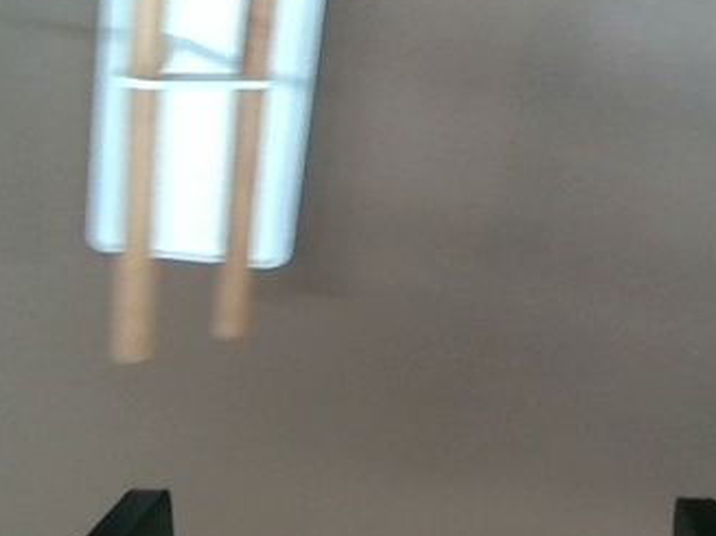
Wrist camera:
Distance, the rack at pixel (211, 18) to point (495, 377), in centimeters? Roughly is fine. 28 centimeters.
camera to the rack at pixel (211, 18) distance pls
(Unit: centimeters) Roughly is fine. 45 centimeters.
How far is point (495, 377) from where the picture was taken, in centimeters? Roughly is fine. 54 centimeters.
